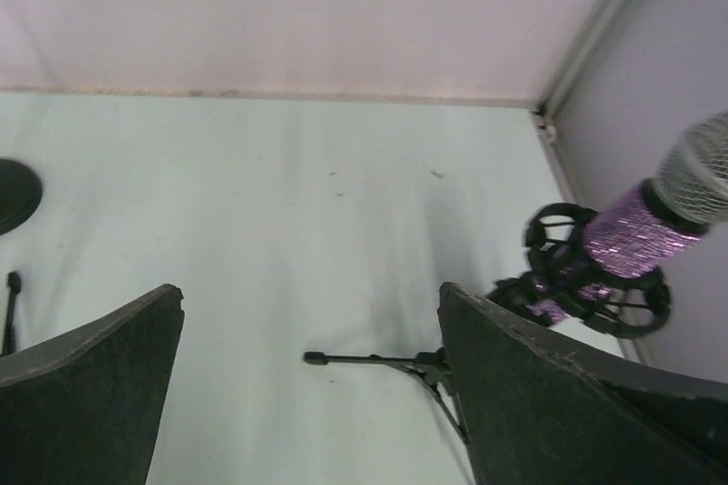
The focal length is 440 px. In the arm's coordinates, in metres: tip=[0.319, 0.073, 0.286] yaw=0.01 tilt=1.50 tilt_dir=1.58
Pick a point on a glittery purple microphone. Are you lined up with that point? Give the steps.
Glittery purple microphone: pixel (654, 224)
Going straight down, the gripper lands at: (308, 445)
Offset right in the image: about 0.178 m
Offset up in the image: about 0.063 m
Image right, in the arm's axes = (cos(yaw), sin(yaw)) = (cos(0.01), sin(0.01)) = (1.000, 0.010)
Image up, in the arm's axes = (-sin(yaw), cos(yaw)) = (-0.010, 1.000)
Move = offset right * image right + offset up * image up = 0.178 * (1.000, 0.010) + 0.063 * (-0.010, 1.000) = (0.177, 0.065) m
New position = tip + move = (0.319, 0.073) + (0.177, 0.065) = (0.496, 0.138) m
Distance to move = sqrt(0.177^2 + 0.065^2) = 0.189 m
Lined up (within 0.02 m)? 0.189 >= 0.02, so no
